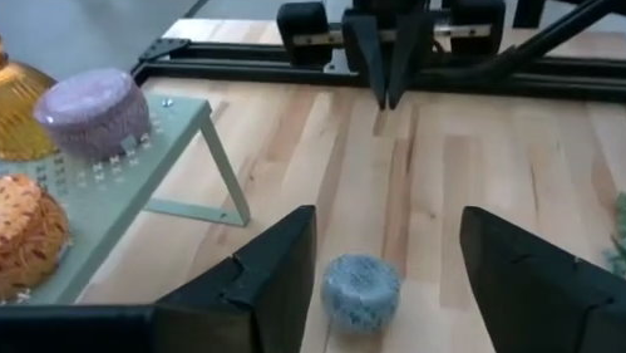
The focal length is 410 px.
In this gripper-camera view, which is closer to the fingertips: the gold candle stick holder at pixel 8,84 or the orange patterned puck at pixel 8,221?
orange patterned puck
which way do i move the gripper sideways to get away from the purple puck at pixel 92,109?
right
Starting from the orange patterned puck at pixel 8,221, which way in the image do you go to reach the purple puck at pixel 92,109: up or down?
up
